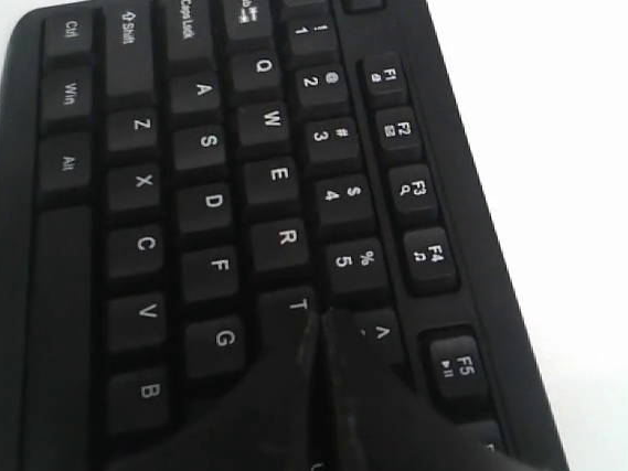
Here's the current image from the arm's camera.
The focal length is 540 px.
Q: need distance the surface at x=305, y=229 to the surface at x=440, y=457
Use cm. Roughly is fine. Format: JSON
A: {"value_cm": 9}
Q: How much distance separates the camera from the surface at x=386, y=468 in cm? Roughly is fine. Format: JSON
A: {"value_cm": 6}
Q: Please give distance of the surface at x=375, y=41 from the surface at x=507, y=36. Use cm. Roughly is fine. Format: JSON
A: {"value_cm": 5}
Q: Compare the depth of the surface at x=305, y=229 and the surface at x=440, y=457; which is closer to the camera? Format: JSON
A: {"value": "surface at x=440, y=457"}
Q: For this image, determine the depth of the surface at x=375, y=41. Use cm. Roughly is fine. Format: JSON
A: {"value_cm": 17}
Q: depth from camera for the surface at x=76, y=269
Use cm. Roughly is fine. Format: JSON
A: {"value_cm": 14}
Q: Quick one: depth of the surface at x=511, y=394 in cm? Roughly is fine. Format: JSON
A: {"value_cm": 13}
